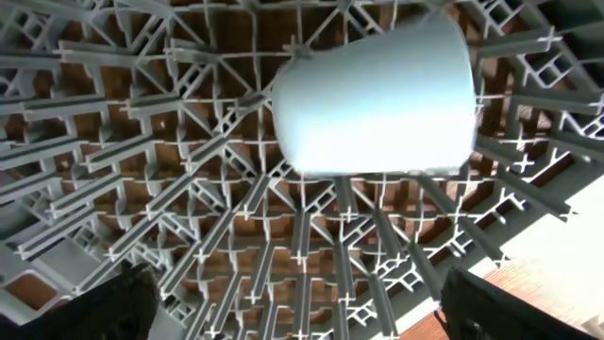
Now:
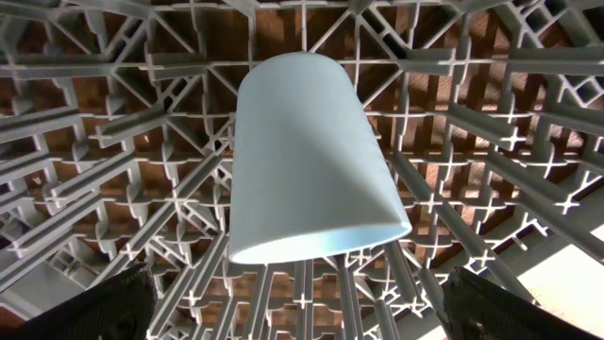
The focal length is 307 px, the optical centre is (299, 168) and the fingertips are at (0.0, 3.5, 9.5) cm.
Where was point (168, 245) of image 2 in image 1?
[179, 221]
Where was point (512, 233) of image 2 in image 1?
[492, 208]
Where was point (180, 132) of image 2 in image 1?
[193, 116]
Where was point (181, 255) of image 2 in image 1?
[191, 230]
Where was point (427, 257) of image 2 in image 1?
[415, 231]
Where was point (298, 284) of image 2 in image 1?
[296, 246]
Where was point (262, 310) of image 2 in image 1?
[263, 279]
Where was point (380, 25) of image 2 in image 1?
[365, 20]
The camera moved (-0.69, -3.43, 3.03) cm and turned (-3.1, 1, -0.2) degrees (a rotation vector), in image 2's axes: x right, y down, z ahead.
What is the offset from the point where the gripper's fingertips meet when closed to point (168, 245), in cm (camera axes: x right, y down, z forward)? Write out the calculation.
Same point in image 1: (179, 221)
Lens distortion: small
Corrected for the turn = (179, 221) rotated by (3.1, -1, 0.2) degrees = (174, 204)
Parallax in y = 204 - 245 = -41 px
Pixels from centre = 204 - 168 = 36 px
Depth = (focal length * move down - pixels from centre * move ahead) / parallax = (307 * (-3.43) - 36 * 3.03) / (-41) = (-1053.01 - 109.08) / (-41) = -1162.09 / (-41) = 28.3 cm
Right of the camera = (x - centre x) * depth / focal length = (168 - 299) * 28.3 / 307 = -12.1 cm
Down from the camera = (y - centre y) * depth / focal length = (245 - 168) * 28.3 / 307 = 7.1 cm
From the fingertips = (right, down, depth) - fingertips = (-12.1, 7.1, 28.3) - (0.0, 3.5, 9.5) = (-12.1, 3.6, 18.8) cm
Would closing now pinch that exact spot? no
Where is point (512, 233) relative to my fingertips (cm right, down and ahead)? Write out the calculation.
Same point in image 1: (492, 208)
Lens distortion: small
Corrected for the turn = (492, 208) rotated by (3.1, -1, 0.2) degrees = (483, 192)
Parallax in y = 192 - 233 = -41 px
Pixels from centre = 192 - 168 = 24 px
Depth = (focal length * move down - pixels from centre * move ahead) / parallax = (307 * (-3.43) - 24 * 3.03) / (-41) = (-1053.01 - 72.72) / (-41) = -1125.73 / (-41) = 27.5 cm
Right of the camera ~ 19.3 cm
Down from the camera ~ 5.8 cm
From the fingertips = (right, down, depth) - fingertips = (19.3, 5.8, 27.5) - (0.0, 3.5, 9.5) = (19.3, 2.3, 18.0) cm
Would closing now pinch that exact spot? no
